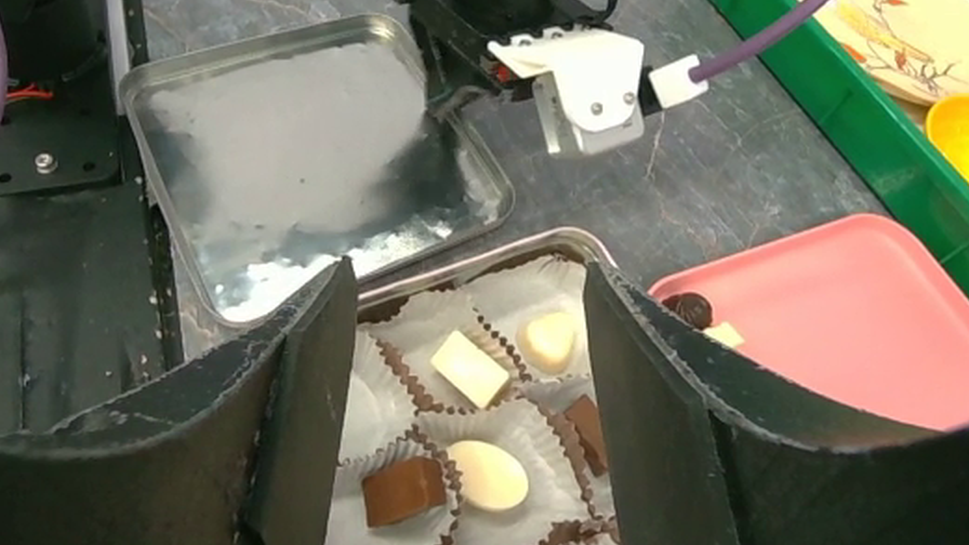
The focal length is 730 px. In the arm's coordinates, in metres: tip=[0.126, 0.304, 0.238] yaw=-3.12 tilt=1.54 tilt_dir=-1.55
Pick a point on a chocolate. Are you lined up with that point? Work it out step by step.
Chocolate: pixel (402, 490)
Spot straight below the gripper: (382, 524)
Offset right in the image ≈ 0.006 m
Offset up in the image ≈ 0.012 m
Image right, in the arm's axes = (cos(yaw), sin(yaw)) = (cos(-3.12), sin(-3.12)) = (-1.000, -0.022)
Image up, in the arm's axes = (-sin(yaw), cos(yaw)) = (0.022, -1.000)
Move = offset right * image right + offset up * image up = 0.006 * (-1.000, -0.022) + 0.012 * (0.022, -1.000) = (-0.006, -0.012) m
Target = tip + move = (0.126, 0.304) + (-0.006, -0.012) = (0.120, 0.292) m
Distance to move = sqrt((-0.006)^2 + (-0.012)^2) = 0.013 m
Lined up (within 0.02 m)? 0.013 < 0.02, so yes
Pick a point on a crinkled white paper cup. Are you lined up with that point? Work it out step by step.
Crinkled white paper cup: pixel (486, 540)
Spot straight below the gripper: (382, 524)
Offset right in the image ≈ 0.044 m
Offset up in the image ≈ -0.005 m
Image right, in the arm's axes = (cos(yaw), sin(yaw)) = (cos(-3.12), sin(-3.12)) = (-1.000, -0.022)
Image up, in the arm's axes = (-sin(yaw), cos(yaw)) = (0.022, -1.000)
Move = offset right * image right + offset up * image up = 0.044 * (-1.000, -0.022) + (-0.005) * (0.022, -1.000) = (-0.044, 0.004) m
Target = tip + move = (0.126, 0.304) + (-0.044, 0.004) = (0.082, 0.308) m
Distance to move = sqrt((-0.044)^2 + 0.004^2) = 0.044 m
Lined up (within 0.02 m)? 0.044 >= 0.02, so no
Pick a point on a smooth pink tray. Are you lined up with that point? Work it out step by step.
Smooth pink tray: pixel (845, 307)
Spot straight below the gripper: (382, 524)
Offset right in the image ≈ 0.272 m
Offset up in the image ≈ 0.137 m
Image right, in the arm's axes = (cos(yaw), sin(yaw)) = (cos(-3.12), sin(-3.12)) = (-1.000, -0.022)
Image up, in the arm's axes = (-sin(yaw), cos(yaw)) = (0.022, -1.000)
Move = offset right * image right + offset up * image up = 0.272 * (-1.000, -0.022) + 0.137 * (0.022, -1.000) = (-0.269, -0.143) m
Target = tip + move = (0.126, 0.304) + (-0.269, -0.143) = (-0.143, 0.161) m
Distance to move = sqrt((-0.269)^2 + (-0.143)^2) = 0.305 m
Lined up (within 0.02 m)? 0.305 >= 0.02, so no
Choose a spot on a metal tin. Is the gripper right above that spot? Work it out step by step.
Metal tin: pixel (294, 151)
Spot straight below the gripper: (382, 524)
Offset right in the image ≈ -0.067 m
Offset up in the image ≈ 0.210 m
Image right, in the arm's axes = (cos(yaw), sin(yaw)) = (cos(-3.12), sin(-3.12)) = (-1.000, -0.022)
Image up, in the arm's axes = (-sin(yaw), cos(yaw)) = (0.022, -1.000)
Move = offset right * image right + offset up * image up = -0.067 * (-1.000, -0.022) + 0.210 * (0.022, -1.000) = (0.072, -0.209) m
Target = tip + move = (0.126, 0.304) + (0.072, -0.209) = (0.198, 0.095) m
Distance to move = sqrt(0.072^2 + (-0.209)^2) = 0.221 m
Lined up (within 0.02 m)? 0.221 >= 0.02, so no
